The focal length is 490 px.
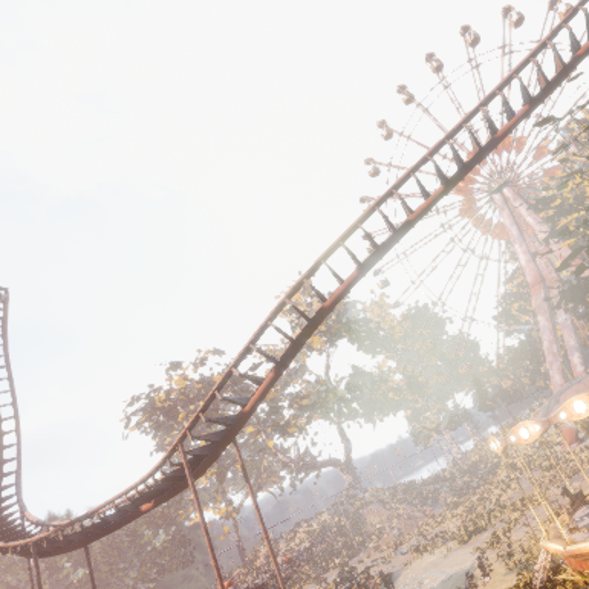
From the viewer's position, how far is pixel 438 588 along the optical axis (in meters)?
24.3

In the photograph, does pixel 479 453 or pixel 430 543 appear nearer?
pixel 430 543

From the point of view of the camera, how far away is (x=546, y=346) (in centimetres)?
4779

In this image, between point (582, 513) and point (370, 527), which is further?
point (370, 527)

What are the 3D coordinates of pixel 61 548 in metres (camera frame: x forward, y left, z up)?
(23.90, 9.76, -10.85)

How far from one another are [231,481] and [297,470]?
624 inches

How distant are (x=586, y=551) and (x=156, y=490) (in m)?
16.0

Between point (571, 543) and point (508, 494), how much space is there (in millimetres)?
24471

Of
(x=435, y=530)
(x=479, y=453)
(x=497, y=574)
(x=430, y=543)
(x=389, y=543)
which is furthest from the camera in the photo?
(x=479, y=453)

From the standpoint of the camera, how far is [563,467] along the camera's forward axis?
36924 mm

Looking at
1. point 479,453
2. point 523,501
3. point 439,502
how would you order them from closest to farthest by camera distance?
1. point 523,501
2. point 439,502
3. point 479,453

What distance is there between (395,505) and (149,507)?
41.7 metres

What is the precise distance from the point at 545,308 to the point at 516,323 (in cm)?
1594

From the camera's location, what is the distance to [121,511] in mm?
23114

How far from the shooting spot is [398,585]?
2954 cm

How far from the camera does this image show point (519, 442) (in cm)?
1568

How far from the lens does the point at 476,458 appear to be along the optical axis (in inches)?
3028

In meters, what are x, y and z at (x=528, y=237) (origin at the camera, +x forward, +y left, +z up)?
(54.22, -27.97, 6.82)

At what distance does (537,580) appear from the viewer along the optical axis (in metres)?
17.0

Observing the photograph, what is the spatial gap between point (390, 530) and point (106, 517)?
3604 centimetres

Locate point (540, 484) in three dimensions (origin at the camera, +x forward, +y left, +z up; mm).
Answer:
(36733, -19235, -14461)

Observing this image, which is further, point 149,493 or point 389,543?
point 389,543

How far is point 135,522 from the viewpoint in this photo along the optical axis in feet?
264
